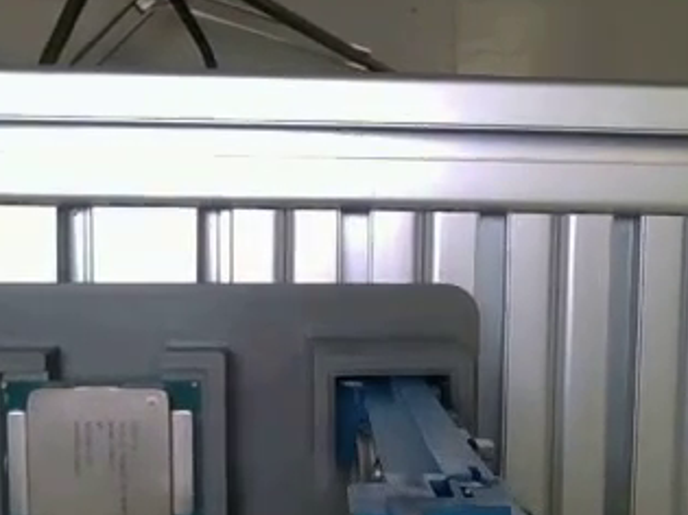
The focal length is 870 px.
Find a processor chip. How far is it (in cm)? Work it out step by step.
Pixel: (99, 476)
Endpoints: (27, 464), (171, 464)
Apparent size = 171 − 27 = 144 px
Real size ≈ 3.8 cm
Distance = focal length × real size ÷ apparent size = 870 × 3.8 ÷ 144 = 23.0 cm
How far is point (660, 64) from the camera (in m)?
1.078
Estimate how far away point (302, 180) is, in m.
0.249
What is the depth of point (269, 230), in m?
0.250
